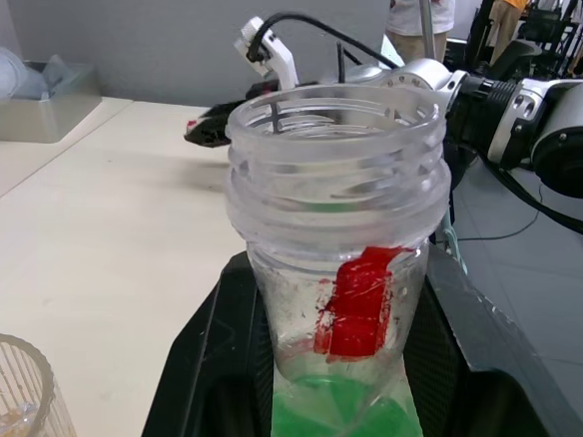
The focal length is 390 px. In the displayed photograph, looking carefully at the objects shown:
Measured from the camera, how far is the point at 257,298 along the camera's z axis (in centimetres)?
7.0

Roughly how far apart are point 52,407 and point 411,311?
119mm

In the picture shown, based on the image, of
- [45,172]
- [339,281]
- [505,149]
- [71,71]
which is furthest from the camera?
[71,71]

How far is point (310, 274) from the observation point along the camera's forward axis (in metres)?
0.063

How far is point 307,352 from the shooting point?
0.071 m

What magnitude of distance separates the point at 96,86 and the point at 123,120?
0.304 feet

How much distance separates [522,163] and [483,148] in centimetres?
2.9

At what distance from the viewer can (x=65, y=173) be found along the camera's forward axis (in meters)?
0.421

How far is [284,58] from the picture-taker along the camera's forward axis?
327mm

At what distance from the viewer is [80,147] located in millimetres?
477

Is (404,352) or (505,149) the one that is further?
(505,149)

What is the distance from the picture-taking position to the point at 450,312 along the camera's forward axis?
0.062m

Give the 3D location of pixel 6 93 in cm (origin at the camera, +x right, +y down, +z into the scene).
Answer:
(-31.9, -14.0, 43.5)

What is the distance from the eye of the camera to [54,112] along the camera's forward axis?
1.544 feet

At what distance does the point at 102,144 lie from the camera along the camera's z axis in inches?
19.25

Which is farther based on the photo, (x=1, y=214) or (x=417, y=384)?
(x=1, y=214)

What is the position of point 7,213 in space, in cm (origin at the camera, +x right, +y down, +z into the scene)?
(-25.7, -0.5, 35.3)

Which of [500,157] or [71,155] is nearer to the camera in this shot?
[500,157]

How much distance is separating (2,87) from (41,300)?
29.5 centimetres

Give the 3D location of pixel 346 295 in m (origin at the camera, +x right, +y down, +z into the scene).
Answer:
(0.009, 0.012, 0.063)

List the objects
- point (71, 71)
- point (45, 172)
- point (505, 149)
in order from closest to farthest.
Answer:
point (505, 149)
point (45, 172)
point (71, 71)

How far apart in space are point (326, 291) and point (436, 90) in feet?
0.953
